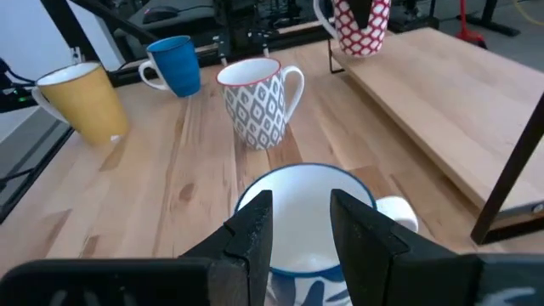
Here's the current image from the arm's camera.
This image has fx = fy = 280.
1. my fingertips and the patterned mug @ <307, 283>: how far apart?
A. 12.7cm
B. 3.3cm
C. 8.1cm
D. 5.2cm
D
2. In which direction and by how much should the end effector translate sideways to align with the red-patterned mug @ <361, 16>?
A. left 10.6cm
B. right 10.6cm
B
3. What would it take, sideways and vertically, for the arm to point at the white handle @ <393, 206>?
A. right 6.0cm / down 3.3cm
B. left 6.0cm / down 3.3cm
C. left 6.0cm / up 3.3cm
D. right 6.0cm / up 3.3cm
A
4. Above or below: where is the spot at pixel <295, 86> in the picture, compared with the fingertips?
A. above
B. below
A
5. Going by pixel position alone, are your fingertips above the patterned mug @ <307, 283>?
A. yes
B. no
A
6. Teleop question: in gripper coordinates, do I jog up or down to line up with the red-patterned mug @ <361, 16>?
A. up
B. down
A
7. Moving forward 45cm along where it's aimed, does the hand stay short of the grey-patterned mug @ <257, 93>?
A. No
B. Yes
A
